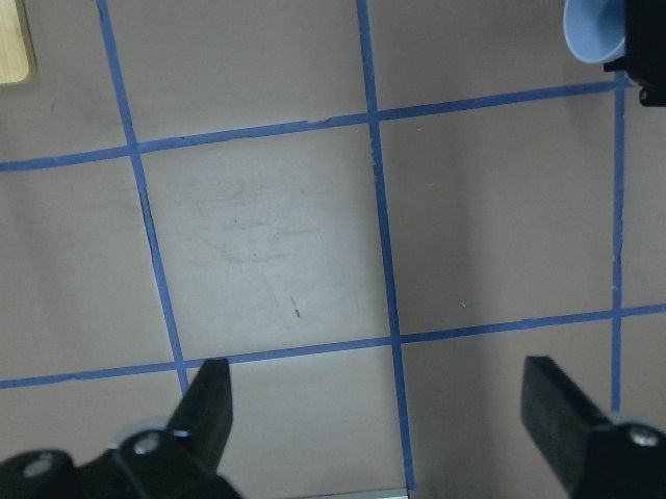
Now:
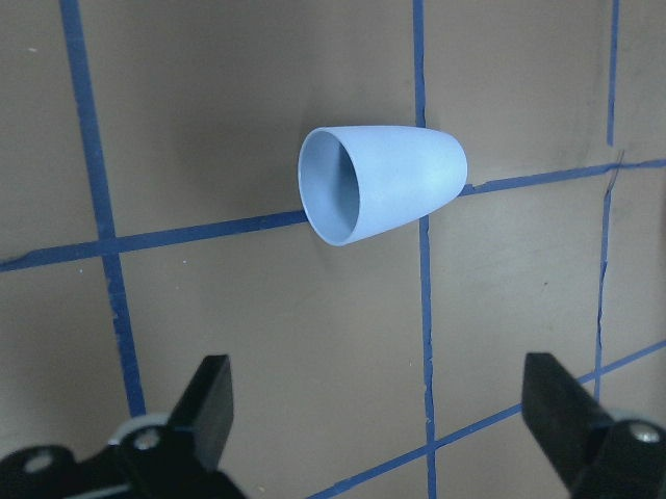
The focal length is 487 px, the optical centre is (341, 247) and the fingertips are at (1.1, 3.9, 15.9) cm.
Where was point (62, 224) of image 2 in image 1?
[347, 100]
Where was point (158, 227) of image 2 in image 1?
[406, 104]
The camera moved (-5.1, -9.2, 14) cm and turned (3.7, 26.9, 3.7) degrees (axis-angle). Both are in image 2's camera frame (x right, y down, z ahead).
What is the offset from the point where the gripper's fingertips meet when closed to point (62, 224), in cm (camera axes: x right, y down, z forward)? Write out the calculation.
In image 1: (347, 100)
Lens distortion: small
Corrected for the turn = (347, 100) rotated by (-3.7, -26.9, -3.7) degrees = (94, 127)
Parallax in y = 127 - 224 = -97 px
Pixels from centre = 127 - 247 = -120 px
Depth = (focal length · move down - pixels from centre · move ahead) / parallax = (487 · (-9.2) - (-120) · 14) / (-97) = (-4480.4 - (-1680)) / (-97) = -2800.4 / (-97) = 28.9 cm
Right of the camera = (x - centre x) · depth / focal length = (62 - 341) · 28.9 / 487 = -16.6 cm
Down from the camera = (y - centre y) · depth / focal length = (224 - 247) · 28.9 / 487 = -1.4 cm
Offset = (right, down, depth) - fingertips = (-16.6, -1.4, 28.9) - (1.1, 3.9, 15.9) = (-17.7, -5.3, 13.0) cm
Between the fingers? no
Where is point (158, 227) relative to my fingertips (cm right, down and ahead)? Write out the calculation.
In image 1: (406, 104)
Lens distortion: small
Corrected for the turn = (406, 104) rotated by (-3.7, -26.9, -3.7) degrees = (162, 135)
Parallax in y = 135 - 227 = -92 px
Pixels from centre = 135 - 247 = -112 px
Depth = (focal length · move down - pixels from centre · move ahead) / parallax = (487 · (-9.2) - (-112) · 14) / (-92) = (-4480.4 - (-1568)) / (-92) = -2912.4 / (-92) = 31.7 cm
Right of the camera = (x - centre x) · depth / focal length = (158 - 341) · 31.7 / 487 = -11.9 cm
Down from the camera = (y - centre y) · depth / focal length = (227 - 247) · 31.7 / 487 = -1.3 cm
Offset = (right, down, depth) - fingertips = (-11.9, -1.3, 31.7) - (1.1, 3.9, 15.9) = (-13.0, -5.2, 15.8) cm
Between the fingers? no
